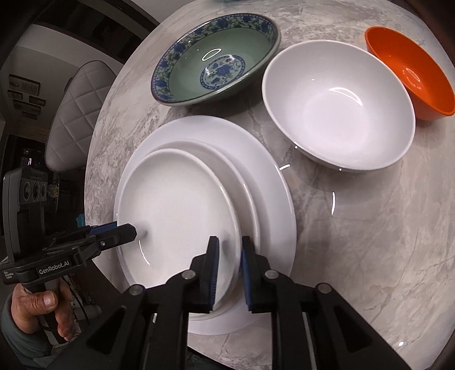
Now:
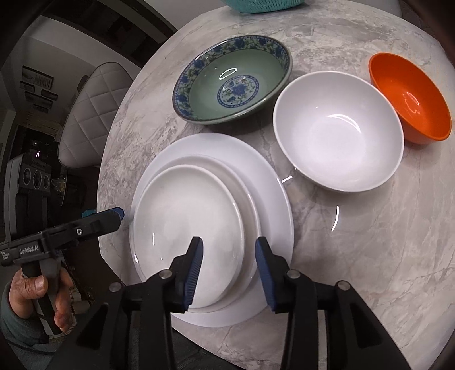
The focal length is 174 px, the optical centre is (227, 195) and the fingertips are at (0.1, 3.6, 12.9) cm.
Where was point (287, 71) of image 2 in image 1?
[275, 43]
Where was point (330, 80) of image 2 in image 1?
[325, 49]
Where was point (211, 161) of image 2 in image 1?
[196, 145]
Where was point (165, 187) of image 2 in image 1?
[146, 181]
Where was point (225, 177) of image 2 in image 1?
[213, 162]
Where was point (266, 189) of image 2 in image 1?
[261, 175]
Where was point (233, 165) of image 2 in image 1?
[222, 148]
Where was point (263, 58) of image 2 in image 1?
[248, 35]
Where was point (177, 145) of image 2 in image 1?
[158, 133]
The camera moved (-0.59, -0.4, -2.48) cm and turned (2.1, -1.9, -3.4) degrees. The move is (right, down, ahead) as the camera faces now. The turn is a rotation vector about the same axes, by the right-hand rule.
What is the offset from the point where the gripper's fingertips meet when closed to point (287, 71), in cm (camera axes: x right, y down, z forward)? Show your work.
Match in image 1: (275, 43)
Lens distortion: too large to triangulate
Estimated depth ≈ 12.5 cm
Right of the camera ≈ 5.6 cm
Down from the camera ≈ -11.7 cm
From the fingertips = (right, down, depth) - fingertips = (5.6, -11.7, 12.5) - (0.1, 3.6, 12.9) = (5.5, -15.3, -0.4) cm
Between the fingers? no
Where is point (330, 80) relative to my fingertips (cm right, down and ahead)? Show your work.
Match in image 1: (325, 49)
Lens distortion: too large to triangulate
Estimated depth ≈ 11.1 cm
Right of the camera ≈ 9.4 cm
Down from the camera ≈ -10.5 cm
From the fingertips = (right, down, depth) - fingertips = (9.4, -10.5, 11.1) - (0.1, 3.6, 12.9) = (9.3, -14.1, -1.8) cm
Between the fingers? no
